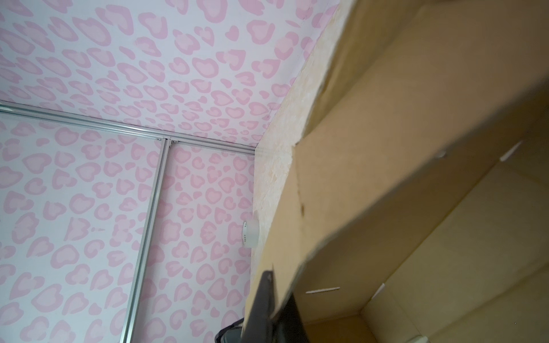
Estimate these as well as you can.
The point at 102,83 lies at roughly 24.1in from the camera.
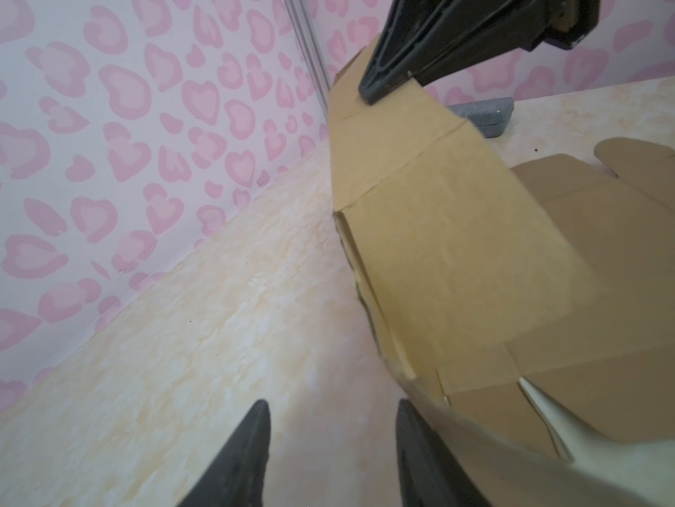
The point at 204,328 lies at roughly 13.2in from the camera.
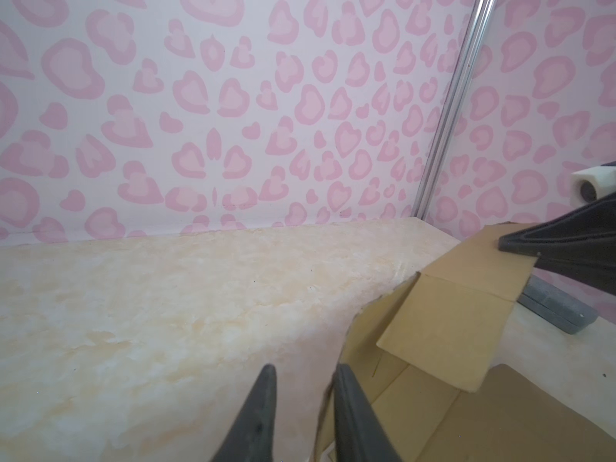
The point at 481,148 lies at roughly 26.0in from the camera.
